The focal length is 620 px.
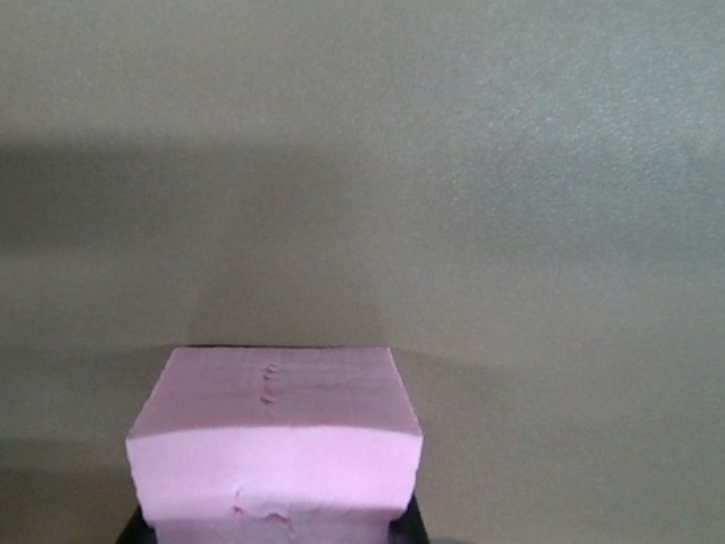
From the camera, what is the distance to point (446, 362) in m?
0.185

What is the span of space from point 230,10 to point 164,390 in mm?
103

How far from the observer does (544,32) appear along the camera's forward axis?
0.554 ft

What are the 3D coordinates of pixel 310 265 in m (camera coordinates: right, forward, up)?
(-0.015, 0.179, 0.002)

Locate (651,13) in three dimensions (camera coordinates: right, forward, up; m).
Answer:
(0.076, 0.169, 0.069)

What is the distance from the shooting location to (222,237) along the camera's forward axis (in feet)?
0.580

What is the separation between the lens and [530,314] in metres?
0.183

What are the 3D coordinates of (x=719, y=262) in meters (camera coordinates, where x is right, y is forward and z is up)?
(0.102, 0.181, 0.003)

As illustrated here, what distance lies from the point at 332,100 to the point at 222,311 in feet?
0.226

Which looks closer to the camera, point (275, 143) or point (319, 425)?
point (319, 425)

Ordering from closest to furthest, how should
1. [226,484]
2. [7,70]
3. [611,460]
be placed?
1. [226,484]
2. [7,70]
3. [611,460]

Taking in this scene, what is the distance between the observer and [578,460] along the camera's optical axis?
0.192 metres

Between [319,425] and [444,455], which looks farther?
[444,455]

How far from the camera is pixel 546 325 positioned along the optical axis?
184mm

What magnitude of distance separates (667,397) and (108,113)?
18.4 cm

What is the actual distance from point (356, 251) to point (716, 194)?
10.2 centimetres

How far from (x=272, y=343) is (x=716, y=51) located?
0.481 ft

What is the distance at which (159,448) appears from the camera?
119mm

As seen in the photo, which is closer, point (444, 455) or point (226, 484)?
point (226, 484)

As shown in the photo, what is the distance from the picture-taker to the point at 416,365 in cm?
18.5

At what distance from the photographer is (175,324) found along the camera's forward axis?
7.14 inches

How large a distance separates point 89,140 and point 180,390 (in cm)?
8.1

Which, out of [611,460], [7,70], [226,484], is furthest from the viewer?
[611,460]
